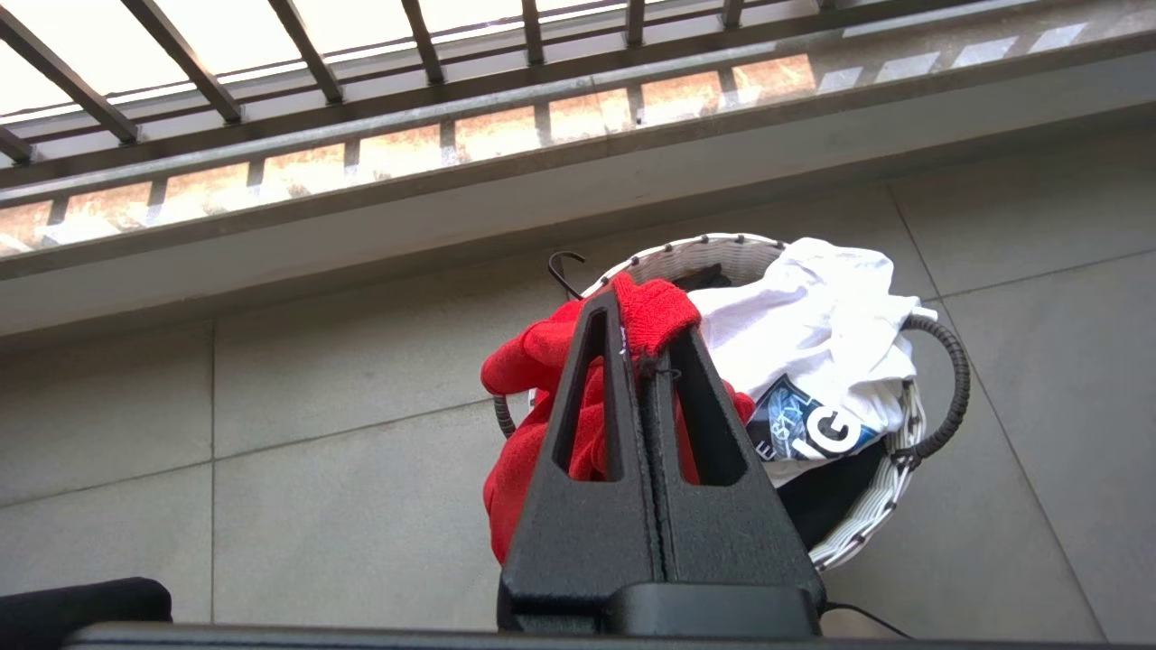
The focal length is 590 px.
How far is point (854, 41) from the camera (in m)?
0.82
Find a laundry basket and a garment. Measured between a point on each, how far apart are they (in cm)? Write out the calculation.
Laundry basket: pixel (744, 254), depth ≈ 66.0 cm
Garment: pixel (808, 346), depth ≈ 59.3 cm
Gap across the image ≈ 11.2 cm
Depth gap = 66.0 - 59.3 = 6.7 cm
Distance = √(gap across the image² + depth gap²) = √(11.2² + 6.7²) = 13.1 cm
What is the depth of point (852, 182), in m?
1.04
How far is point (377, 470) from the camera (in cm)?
92.3
